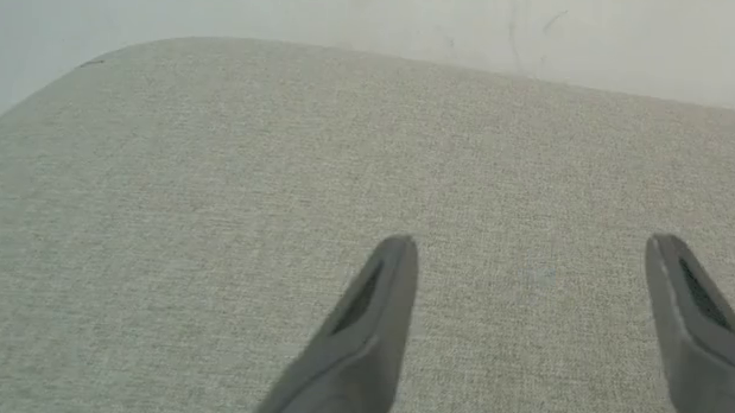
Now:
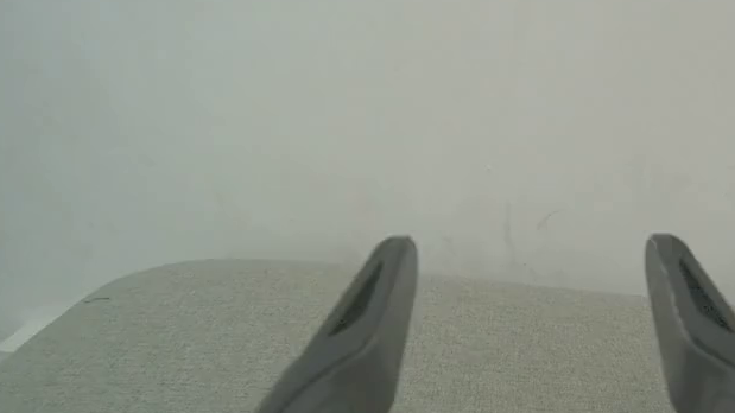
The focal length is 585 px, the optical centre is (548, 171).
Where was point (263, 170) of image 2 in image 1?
out of view
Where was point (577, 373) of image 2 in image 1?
[577, 138]
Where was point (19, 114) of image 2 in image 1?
out of view
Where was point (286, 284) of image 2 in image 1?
[282, 54]
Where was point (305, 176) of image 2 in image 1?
out of view
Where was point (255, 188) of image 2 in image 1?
out of view
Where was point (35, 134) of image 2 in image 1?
out of view
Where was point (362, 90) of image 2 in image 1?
out of view
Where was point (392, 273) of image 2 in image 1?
on the gripper
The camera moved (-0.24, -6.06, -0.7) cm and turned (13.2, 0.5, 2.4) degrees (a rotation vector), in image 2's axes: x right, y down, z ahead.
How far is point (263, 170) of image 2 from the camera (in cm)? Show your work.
Same point in image 1: out of view, so can't triangulate
Depth by eye ≈ 55.8 cm
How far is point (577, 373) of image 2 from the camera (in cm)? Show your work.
Same point in image 1: (577, 138)
Lens distortion: small
Without the rotation = (577, 138) rotated by (-13.2, -0.5, -2.4) degrees = (574, 273)
Disparity in y = 273 − 373 = -100 px
Pixels from centre = 273 − 171 = 102 px
Depth = (focal length × move down − pixels from centre × move ahead) ÷ disparity = (585 × (-6.06) − 102 × (-0.7)) ÷ (-100) = (-3545.1 − (-71.4)) ÷ (-100) = -3473.7 ÷ (-100) = 34.7 cm
